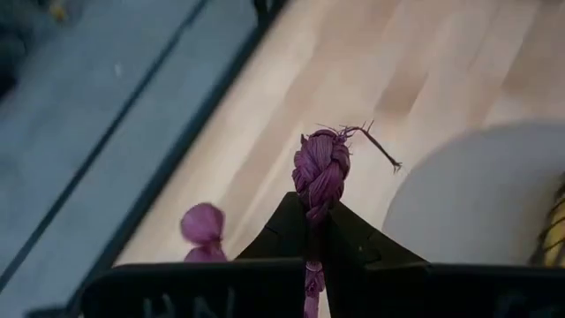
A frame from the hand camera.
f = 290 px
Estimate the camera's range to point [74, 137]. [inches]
Around 61.5 in.
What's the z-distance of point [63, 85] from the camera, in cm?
Somewhere near 177.6 cm.
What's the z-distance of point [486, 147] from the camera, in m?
About 0.362 m from the camera.
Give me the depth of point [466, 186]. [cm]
35.3 cm from the camera.
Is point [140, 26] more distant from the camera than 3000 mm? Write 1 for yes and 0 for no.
0
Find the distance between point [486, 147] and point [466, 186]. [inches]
I get 2.4 in.
